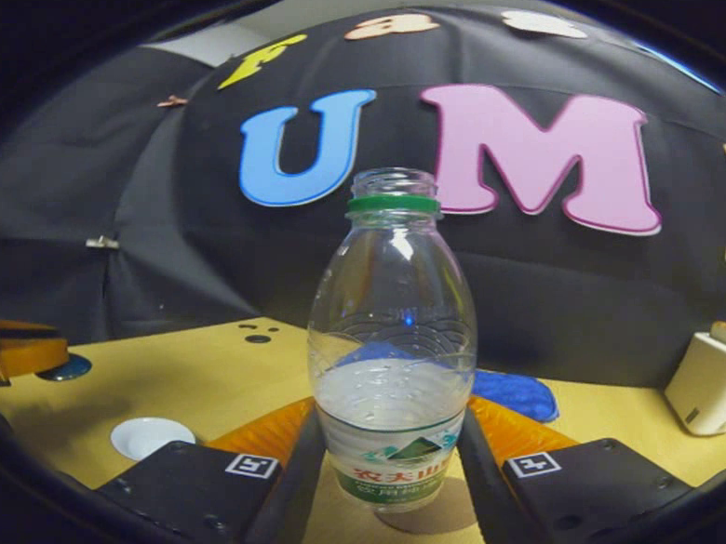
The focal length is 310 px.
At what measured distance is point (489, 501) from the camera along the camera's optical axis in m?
0.061

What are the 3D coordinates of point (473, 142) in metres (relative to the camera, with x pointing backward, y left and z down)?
(-0.459, -0.181, -0.257)

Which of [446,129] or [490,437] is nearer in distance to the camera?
[490,437]

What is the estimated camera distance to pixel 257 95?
66.7 centimetres

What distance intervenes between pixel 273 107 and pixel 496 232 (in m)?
0.628

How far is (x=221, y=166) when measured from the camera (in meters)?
0.661

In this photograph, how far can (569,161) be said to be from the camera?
388 millimetres

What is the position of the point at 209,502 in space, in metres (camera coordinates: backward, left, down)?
(-0.047, 0.041, 0.062)

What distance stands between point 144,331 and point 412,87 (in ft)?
2.910

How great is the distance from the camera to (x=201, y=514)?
41 millimetres

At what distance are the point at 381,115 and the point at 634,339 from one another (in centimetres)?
65.6

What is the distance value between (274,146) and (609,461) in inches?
30.16

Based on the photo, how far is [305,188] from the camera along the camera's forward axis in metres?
0.615

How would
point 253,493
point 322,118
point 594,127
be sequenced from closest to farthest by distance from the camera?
1. point 253,493
2. point 594,127
3. point 322,118

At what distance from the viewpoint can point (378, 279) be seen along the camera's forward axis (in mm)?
97

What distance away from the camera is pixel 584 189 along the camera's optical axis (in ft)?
1.248

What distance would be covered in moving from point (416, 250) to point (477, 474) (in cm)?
9.1

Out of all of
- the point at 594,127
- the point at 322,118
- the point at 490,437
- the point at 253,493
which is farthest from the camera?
the point at 322,118

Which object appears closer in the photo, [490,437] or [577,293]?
[490,437]

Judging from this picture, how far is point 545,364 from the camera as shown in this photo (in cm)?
44.6

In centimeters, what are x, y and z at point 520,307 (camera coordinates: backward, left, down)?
(-45.5, -26.0, 5.9)

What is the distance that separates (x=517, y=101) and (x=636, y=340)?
51.7cm

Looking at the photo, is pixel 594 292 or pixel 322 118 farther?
pixel 322 118
